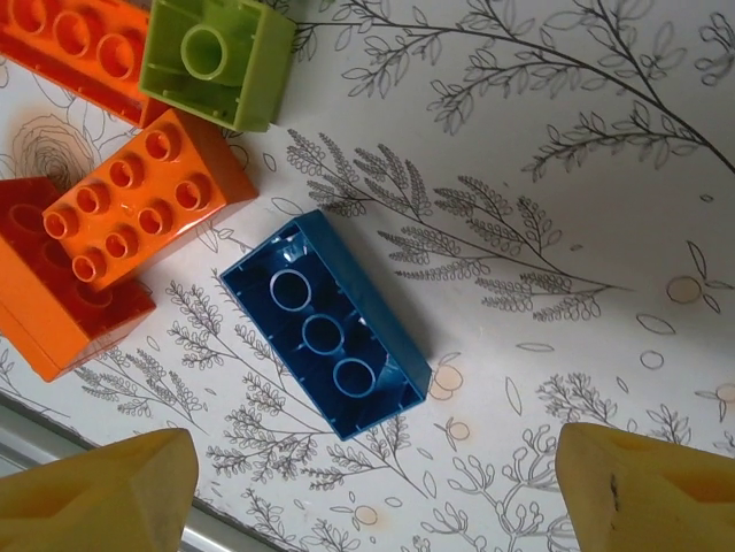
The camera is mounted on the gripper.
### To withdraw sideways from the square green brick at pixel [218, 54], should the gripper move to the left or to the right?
Right

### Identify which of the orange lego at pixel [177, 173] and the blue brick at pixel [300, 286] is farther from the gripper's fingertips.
The orange lego

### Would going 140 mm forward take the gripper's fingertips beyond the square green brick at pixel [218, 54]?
Yep

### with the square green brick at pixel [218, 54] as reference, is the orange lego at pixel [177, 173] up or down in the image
Down

